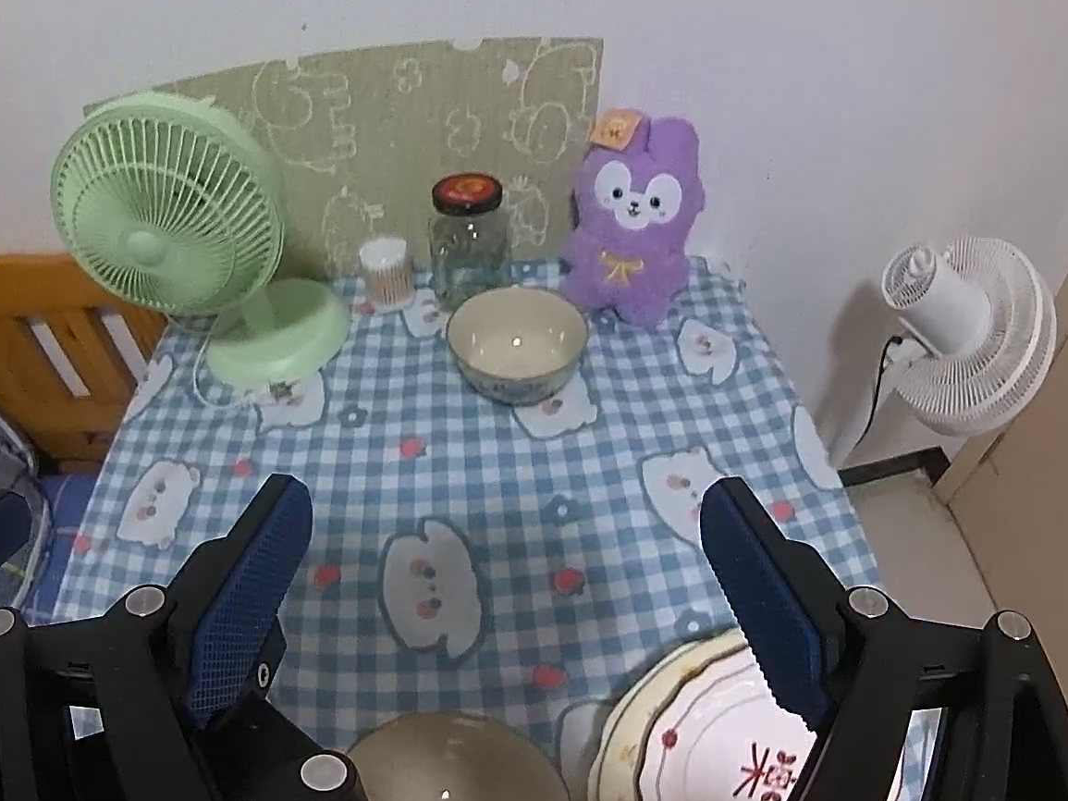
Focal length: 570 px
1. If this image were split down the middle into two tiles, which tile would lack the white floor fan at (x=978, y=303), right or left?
Left.
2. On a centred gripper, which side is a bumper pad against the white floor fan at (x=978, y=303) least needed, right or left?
Left.
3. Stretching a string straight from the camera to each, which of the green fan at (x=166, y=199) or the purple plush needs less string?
The green fan.
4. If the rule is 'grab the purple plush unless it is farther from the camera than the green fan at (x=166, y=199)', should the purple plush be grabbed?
No.
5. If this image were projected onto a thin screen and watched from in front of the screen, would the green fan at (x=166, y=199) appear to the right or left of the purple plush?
Left.
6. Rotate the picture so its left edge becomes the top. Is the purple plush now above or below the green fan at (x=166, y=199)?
Below.
